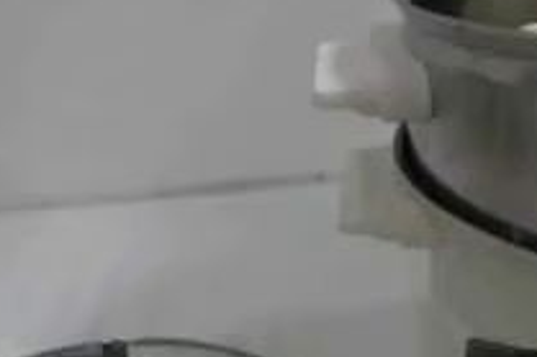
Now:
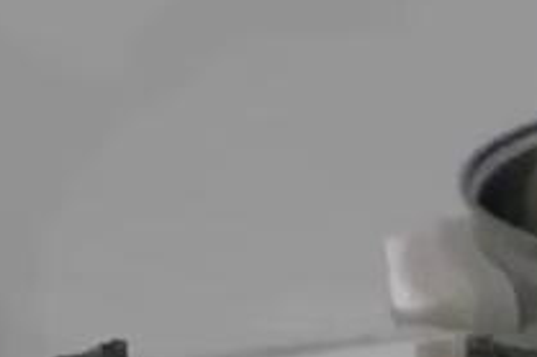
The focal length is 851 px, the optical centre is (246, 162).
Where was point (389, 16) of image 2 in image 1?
out of view
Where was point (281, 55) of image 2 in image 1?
out of view
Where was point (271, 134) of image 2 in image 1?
out of view
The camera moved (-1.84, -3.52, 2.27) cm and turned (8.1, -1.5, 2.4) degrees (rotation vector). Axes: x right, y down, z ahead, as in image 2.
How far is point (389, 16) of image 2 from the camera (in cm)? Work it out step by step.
Same point in image 1: out of view, so can't triangulate
Depth ≈ 65.7 cm
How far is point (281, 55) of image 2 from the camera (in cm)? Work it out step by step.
Same point in image 1: out of view, so can't triangulate
Depth ≈ 67.1 cm
